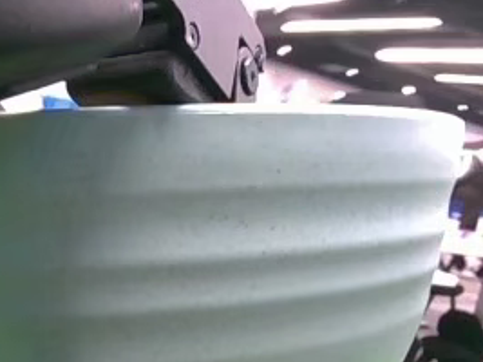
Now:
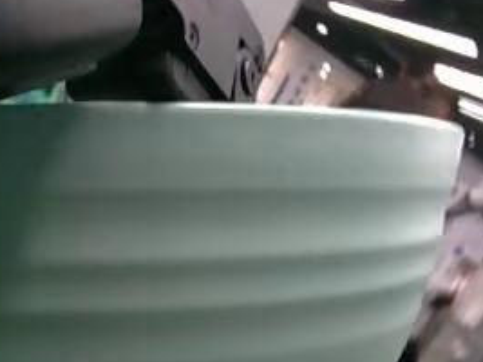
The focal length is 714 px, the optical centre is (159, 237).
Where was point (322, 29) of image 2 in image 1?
[286, 51]
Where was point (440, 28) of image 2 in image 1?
[395, 13]
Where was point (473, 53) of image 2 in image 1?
[434, 25]
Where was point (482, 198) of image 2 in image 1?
out of view
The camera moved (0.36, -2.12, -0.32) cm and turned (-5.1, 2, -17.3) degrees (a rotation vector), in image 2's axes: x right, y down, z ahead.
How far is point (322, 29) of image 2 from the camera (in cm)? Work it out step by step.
Same point in image 1: (286, 51)
Lens distortion: small
Corrected for the turn = (286, 51) rotated by (5.1, -2, 17.3) degrees = (324, 28)
Disparity in x = 324 − 322 = 2 px, too small to triangulate
Depth by eye ≈ 533.6 cm
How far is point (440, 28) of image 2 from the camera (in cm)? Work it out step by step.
Same point in image 1: (395, 13)
Lens distortion: small
Corrected for the turn = (395, 13) rotated by (5.1, -2, 17.3) degrees = (440, 24)
Disparity in y = 24 − 28 = -4 px, too small to triangulate
Depth by eye ≈ 515.1 cm
